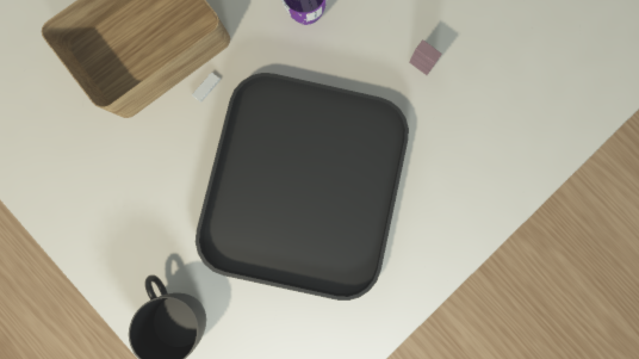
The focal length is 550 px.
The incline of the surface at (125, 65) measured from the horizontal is 0°.
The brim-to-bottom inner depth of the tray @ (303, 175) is 0.03 meters.
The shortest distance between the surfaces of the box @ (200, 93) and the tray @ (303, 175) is 0.04 meters.
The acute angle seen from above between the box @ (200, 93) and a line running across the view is 51°.
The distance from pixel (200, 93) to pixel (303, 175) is 0.22 meters.
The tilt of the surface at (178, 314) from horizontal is 0°.
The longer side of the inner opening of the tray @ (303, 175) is 0.32 meters.
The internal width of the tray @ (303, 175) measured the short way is 0.28 meters.
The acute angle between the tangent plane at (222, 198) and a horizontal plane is 0°.
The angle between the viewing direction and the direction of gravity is 4°.
